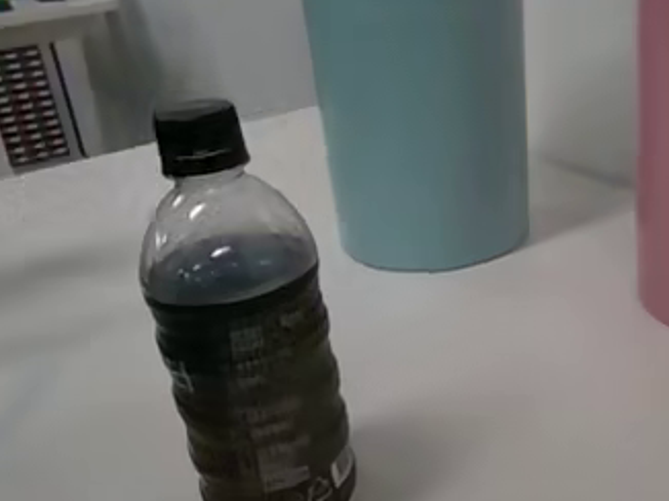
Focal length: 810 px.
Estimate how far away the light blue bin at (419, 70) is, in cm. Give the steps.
True span: about 14.2 cm
Opposite edges: (321, 107), (524, 94)
Apparent span = sqrt((524 - 321)^2 + (107 - 94)^2) = 203 px
Depth = focal length * true span / apparent span = 810 * 14.2 / 203 = 56.7 cm
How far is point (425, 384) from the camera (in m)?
0.454
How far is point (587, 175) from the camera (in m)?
0.749
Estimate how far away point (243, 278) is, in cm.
29.4
